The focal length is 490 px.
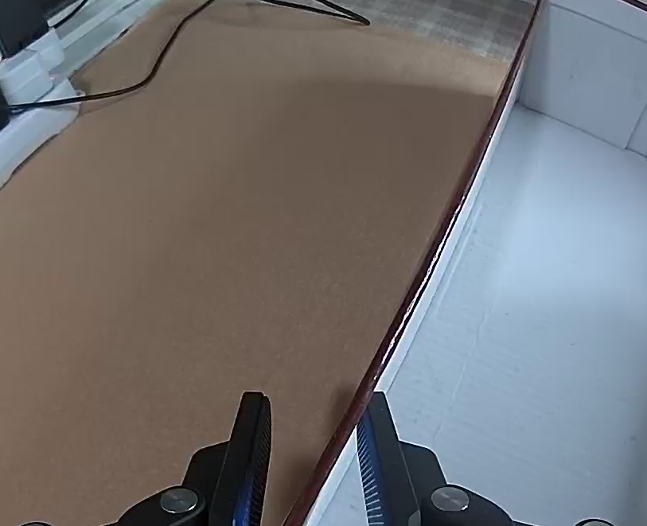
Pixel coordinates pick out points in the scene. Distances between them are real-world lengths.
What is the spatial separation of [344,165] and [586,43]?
0.165m

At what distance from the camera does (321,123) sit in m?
0.286

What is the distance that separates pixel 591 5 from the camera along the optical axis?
0.714 feet

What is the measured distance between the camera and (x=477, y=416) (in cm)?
18.3

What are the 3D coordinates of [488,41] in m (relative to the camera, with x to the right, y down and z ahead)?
(0.134, -0.181, 0.354)

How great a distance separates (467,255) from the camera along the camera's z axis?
22.7 centimetres

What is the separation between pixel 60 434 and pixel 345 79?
10.63 inches

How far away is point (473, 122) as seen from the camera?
0.945 feet

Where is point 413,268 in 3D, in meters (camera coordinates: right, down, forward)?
(0.042, 0.002, 0.226)

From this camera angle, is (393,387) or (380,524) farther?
(393,387)

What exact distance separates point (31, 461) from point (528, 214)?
0.269m

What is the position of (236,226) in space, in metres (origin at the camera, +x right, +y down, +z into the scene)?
(-0.043, -0.018, 0.241)

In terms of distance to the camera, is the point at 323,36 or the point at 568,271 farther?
the point at 323,36

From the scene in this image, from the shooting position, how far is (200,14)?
38.1 cm

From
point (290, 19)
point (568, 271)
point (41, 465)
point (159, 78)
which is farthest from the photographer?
point (290, 19)

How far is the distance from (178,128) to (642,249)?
28.4 cm

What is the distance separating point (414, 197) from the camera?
0.825 ft

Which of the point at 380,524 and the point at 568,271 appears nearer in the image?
the point at 380,524

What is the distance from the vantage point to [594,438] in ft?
0.573

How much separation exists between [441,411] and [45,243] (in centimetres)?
21.9

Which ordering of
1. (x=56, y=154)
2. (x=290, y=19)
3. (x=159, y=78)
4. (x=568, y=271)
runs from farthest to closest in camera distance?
(x=290, y=19)
(x=159, y=78)
(x=56, y=154)
(x=568, y=271)

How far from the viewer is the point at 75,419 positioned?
0.183 metres

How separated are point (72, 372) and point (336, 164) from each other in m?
0.173
